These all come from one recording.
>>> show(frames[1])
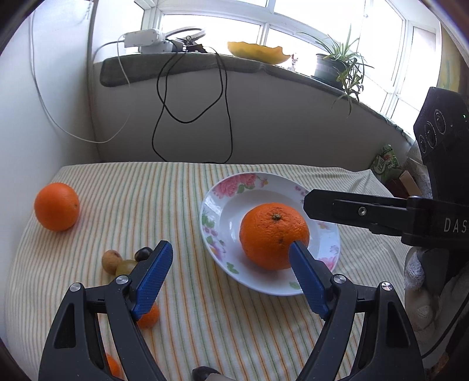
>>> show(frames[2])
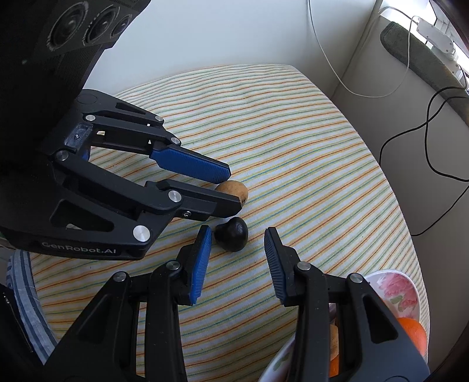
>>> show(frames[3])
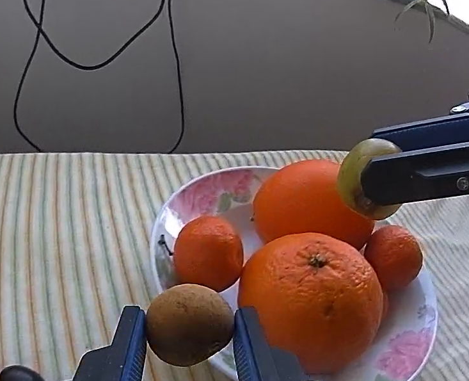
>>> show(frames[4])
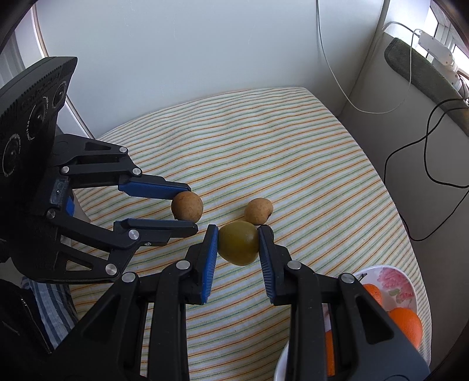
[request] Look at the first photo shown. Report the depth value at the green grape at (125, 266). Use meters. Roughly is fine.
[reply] The green grape at (125, 266) sits about 0.14 m away.
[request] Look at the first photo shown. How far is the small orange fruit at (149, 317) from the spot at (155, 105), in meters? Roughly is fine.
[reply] Looks like 0.46 m.
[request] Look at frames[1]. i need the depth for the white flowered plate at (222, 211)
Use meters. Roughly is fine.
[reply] I'd estimate 0.22 m.
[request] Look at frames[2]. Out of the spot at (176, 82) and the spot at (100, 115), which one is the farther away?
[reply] The spot at (176, 82) is further.
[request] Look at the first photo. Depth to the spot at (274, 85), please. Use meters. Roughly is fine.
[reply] Maybe 0.42 m.
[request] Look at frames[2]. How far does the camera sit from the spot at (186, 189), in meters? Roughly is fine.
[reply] The depth is 0.09 m.
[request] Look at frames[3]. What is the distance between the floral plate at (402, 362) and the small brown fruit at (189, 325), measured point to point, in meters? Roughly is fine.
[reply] ~0.14 m
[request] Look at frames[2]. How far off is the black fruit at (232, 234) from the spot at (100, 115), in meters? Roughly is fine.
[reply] Approximately 0.12 m.
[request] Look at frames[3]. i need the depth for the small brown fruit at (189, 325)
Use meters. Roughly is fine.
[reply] I'd estimate 0.11 m.
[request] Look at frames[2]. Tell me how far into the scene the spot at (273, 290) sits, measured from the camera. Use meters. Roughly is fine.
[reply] Around 0.11 m.
